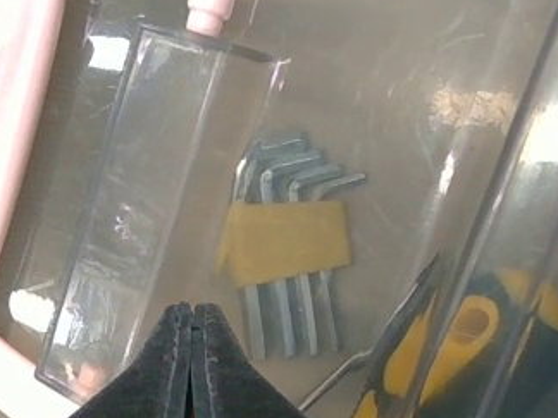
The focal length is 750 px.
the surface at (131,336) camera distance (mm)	169
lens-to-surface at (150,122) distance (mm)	172
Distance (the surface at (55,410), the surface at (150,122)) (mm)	69
